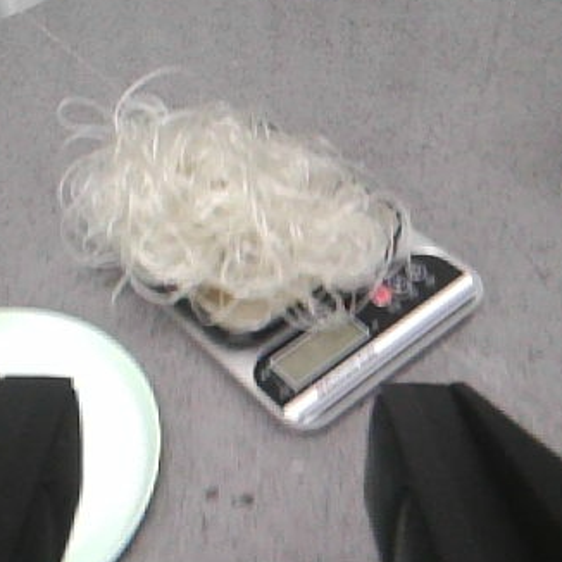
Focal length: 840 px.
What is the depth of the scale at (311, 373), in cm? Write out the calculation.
Real size ~ 14.7 cm
Edge pixels: (230, 373), (481, 292)
Size in the image = sqrt((481 - 230)**2 + (373 - 292)**2) = 264 px
Distance = focal length * real size / size in the image = 840 * 14.7 / 264 = 46.8 cm
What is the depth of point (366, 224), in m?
0.451
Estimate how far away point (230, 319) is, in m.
0.441
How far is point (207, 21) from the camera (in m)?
0.733
